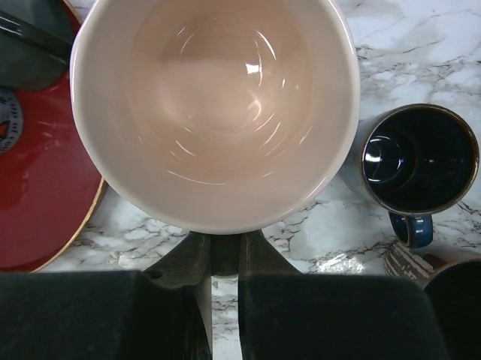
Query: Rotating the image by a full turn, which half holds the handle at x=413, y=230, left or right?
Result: right
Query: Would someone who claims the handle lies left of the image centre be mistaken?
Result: yes
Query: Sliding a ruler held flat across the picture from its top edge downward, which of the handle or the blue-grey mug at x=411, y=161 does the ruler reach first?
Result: the blue-grey mug
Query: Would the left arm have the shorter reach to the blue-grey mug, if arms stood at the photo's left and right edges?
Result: no
